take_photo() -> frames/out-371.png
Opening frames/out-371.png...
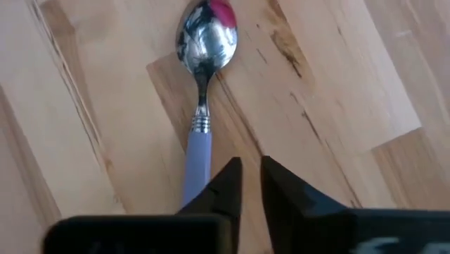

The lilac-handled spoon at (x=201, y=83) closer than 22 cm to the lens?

Yes

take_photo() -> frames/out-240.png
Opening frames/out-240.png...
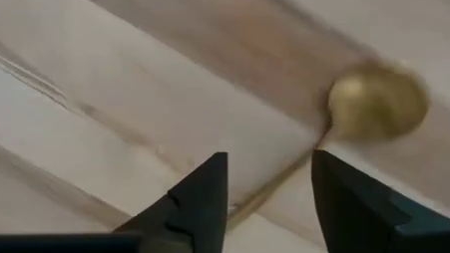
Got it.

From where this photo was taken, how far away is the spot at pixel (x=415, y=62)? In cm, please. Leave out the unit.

13.8

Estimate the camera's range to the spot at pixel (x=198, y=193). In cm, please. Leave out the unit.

7.4

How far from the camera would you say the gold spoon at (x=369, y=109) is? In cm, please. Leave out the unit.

14.6

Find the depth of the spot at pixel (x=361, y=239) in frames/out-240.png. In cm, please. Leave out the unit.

7.0

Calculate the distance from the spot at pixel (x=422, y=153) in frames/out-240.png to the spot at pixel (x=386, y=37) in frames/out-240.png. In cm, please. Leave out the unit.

5.9

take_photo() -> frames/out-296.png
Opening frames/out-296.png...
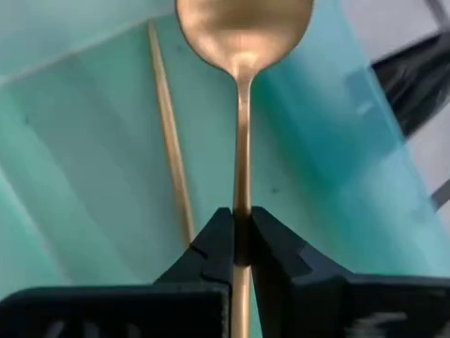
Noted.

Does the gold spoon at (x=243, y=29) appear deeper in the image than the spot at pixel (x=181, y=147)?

No

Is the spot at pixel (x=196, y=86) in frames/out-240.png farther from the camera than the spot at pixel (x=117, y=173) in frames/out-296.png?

Yes

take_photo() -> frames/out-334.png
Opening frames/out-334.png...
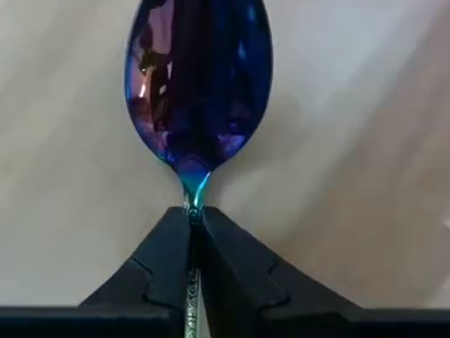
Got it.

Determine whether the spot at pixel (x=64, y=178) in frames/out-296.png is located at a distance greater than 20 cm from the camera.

No

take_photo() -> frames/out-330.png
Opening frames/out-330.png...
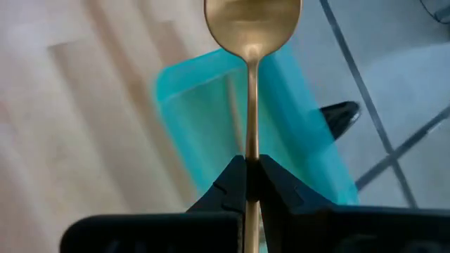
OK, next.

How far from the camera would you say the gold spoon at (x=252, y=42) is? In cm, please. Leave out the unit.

10.5

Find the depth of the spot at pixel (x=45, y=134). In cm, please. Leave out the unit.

18.4

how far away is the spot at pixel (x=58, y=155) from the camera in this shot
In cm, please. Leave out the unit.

18.6

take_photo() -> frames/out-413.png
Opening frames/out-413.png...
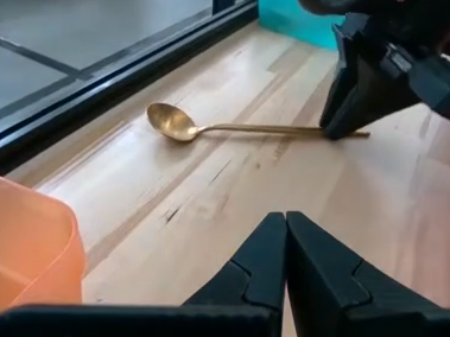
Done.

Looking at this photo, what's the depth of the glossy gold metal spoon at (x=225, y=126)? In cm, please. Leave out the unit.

30.2

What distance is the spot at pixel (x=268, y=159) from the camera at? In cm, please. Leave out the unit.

28.0

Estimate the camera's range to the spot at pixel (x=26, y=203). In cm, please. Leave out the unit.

15.8

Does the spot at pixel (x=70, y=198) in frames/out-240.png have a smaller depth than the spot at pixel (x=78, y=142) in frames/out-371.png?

No

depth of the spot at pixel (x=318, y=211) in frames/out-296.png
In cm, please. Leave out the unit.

15.3

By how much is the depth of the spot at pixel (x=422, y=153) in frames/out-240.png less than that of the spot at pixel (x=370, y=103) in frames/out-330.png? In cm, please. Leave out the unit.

120.0

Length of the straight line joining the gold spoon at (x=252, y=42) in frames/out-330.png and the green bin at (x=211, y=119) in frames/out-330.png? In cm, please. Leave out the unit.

14.1

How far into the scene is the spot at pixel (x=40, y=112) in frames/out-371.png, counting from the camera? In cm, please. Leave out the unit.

13.9

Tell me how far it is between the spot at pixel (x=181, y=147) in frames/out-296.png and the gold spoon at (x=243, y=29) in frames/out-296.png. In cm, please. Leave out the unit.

5.7

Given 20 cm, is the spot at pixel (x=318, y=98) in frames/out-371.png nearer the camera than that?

Yes

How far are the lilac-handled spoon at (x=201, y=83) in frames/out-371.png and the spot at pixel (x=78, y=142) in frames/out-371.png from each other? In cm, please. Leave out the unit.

8.6

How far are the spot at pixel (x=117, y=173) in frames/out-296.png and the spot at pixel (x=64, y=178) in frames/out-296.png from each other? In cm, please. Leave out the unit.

2.2

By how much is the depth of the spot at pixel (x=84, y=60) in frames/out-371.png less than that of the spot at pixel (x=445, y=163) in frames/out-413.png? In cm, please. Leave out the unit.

14.9

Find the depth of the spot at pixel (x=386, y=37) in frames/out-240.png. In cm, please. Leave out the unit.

13.6

